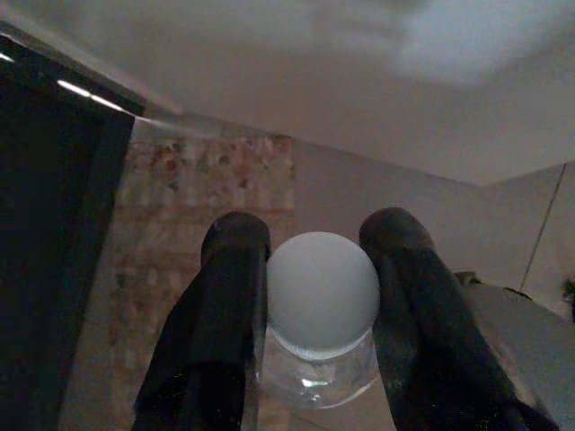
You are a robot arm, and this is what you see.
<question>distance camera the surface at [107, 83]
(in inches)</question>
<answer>22.9 in</answer>
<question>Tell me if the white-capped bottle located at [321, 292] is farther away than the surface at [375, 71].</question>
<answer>no</answer>
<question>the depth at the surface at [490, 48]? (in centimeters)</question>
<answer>17.7 cm</answer>
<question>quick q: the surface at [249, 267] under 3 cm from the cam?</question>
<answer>no</answer>
